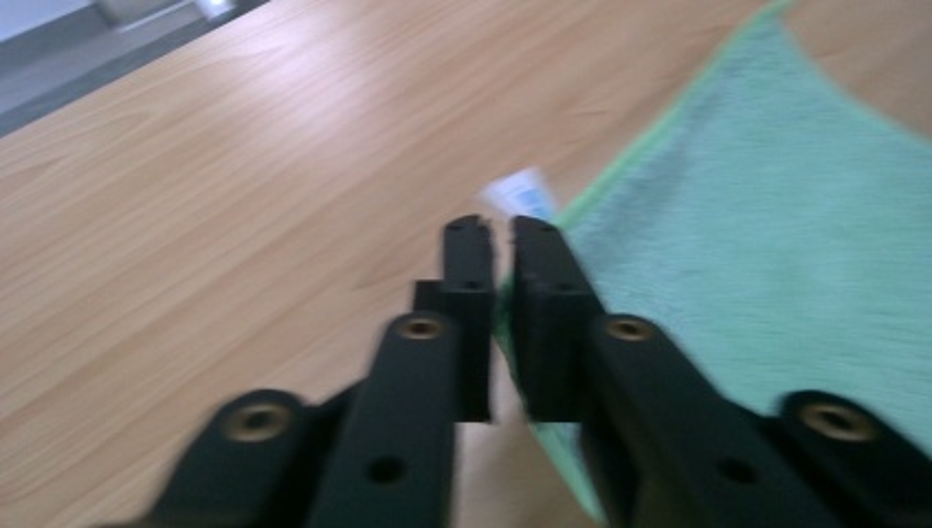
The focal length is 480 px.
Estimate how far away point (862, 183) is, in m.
0.220
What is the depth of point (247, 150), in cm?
25.0
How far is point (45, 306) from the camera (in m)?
0.213
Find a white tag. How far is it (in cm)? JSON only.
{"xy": [522, 199], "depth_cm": 22.5}
